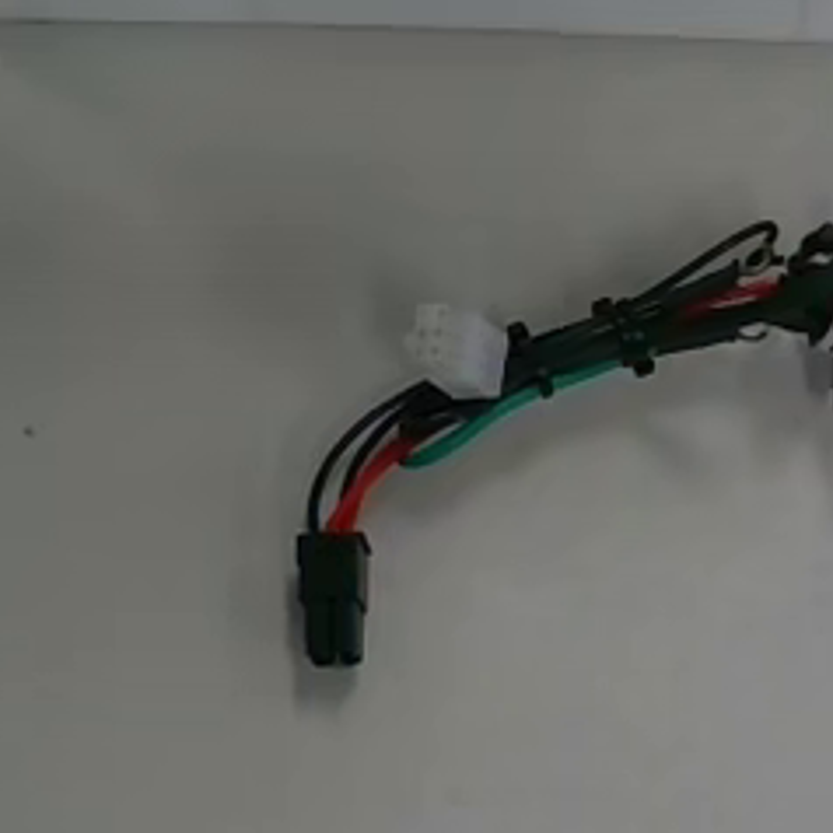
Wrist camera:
Operator: Depth reading at the black plug?
Robot: 0.281 m
Operator: is the white connector at [460, 351] over 0.039 m wide
Robot: no
Operator: From this photo, how wide is the black plug?
Robot: 0.013 m
Operator: The length of the black plug is what?
Robot: 0.027 m
